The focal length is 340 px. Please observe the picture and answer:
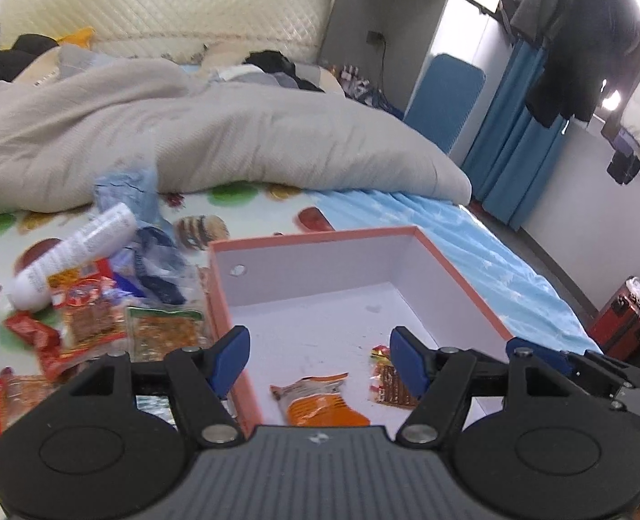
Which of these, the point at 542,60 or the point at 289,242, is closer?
the point at 289,242

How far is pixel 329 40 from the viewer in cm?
167.7

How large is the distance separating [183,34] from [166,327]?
5.363 ft

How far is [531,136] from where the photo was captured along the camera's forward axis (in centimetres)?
175.3

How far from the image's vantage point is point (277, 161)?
0.650m

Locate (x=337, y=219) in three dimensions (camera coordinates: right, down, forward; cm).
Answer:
(3.4, -8.1, 67.0)

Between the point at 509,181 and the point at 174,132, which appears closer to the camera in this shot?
the point at 174,132

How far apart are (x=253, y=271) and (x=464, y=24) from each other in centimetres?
188.2

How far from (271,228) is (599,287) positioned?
7.047 feet

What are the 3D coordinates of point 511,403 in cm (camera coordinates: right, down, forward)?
(4.5, 3.4, 6.6)

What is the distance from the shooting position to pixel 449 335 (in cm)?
45.3

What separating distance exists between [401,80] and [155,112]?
1.568 metres

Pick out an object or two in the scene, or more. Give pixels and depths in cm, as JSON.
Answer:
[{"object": "orange packet", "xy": [321, 402], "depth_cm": 32.4}, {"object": "grey duvet", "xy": [185, 128], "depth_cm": 56.3}, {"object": "pink-rimmed box", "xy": [312, 238], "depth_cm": 42.5}, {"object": "white bottle", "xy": [77, 251], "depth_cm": 36.1}]

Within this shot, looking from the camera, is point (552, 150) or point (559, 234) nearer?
point (552, 150)

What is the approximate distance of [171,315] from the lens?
356 mm

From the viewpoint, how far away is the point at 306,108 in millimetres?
809

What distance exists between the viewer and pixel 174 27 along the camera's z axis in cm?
127.4

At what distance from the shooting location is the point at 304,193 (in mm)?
710
